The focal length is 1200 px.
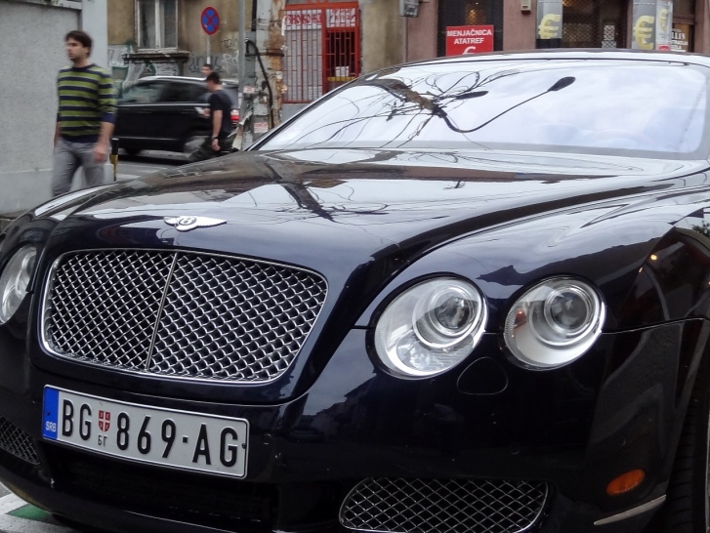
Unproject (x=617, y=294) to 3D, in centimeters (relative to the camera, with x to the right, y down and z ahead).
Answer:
(57, 6, 262)

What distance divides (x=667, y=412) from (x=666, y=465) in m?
0.13

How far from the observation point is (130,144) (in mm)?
21287

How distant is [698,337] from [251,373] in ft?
3.48

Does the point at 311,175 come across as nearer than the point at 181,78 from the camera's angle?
Yes

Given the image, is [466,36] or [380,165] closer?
[380,165]

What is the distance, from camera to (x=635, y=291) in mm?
2650

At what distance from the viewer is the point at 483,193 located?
3.11 meters

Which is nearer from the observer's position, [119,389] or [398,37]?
[119,389]

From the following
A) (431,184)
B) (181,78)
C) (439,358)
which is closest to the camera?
(439,358)

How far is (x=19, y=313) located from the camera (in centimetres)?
305

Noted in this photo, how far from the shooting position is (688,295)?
2.82 m

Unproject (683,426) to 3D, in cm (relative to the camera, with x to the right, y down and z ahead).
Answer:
(77, 37, 281)

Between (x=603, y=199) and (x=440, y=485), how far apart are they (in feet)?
3.09

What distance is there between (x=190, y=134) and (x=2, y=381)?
1776 centimetres

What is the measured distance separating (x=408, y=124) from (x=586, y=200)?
1.28 metres

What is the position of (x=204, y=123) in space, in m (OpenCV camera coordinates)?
(-2.56, -2.44, 20.32)

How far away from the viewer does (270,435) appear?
8.48ft

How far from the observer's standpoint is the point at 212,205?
9.92ft

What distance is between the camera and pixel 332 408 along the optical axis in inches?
101

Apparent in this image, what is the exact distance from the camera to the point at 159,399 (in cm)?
271

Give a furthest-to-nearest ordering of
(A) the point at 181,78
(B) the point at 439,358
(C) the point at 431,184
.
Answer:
1. (A) the point at 181,78
2. (C) the point at 431,184
3. (B) the point at 439,358

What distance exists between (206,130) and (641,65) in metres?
16.4
